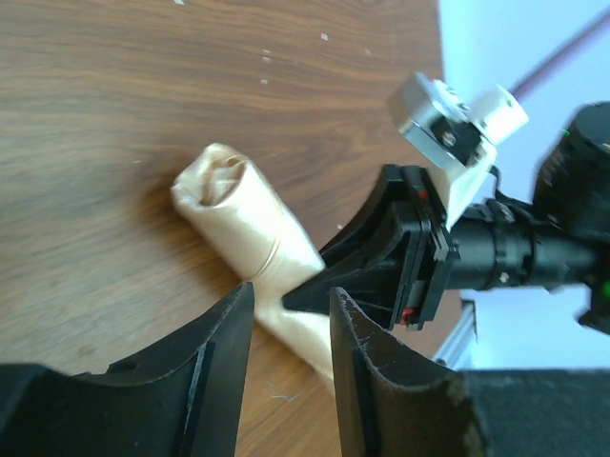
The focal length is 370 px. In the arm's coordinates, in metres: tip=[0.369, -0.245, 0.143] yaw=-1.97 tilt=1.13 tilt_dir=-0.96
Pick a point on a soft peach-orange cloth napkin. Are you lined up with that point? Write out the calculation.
Soft peach-orange cloth napkin: pixel (221, 194)
Going straight down, the gripper lands at: (140, 274)
Gap right in the picture ≈ 0.027 m
Gap up in the picture ≈ 0.048 m
Picture right, in the arm's axes = (cos(yaw), sin(yaw)) = (cos(-1.97), sin(-1.97)) = (-0.389, -0.921)
Picture up, in the arm's axes = (-sin(yaw), cos(yaw)) = (0.921, -0.389)
Move = gap right * picture right + gap up * picture up = 0.027 * (-0.389, -0.921) + 0.048 * (0.921, -0.389) = (0.034, -0.044) m
New position = tip + move = (0.369, -0.245) + (0.034, -0.044) = (0.403, -0.289) m
Length of the move = sqrt(0.034^2 + (-0.044)^2) = 0.056 m
Lined up (within 0.02 m)? 0.056 >= 0.02, so no
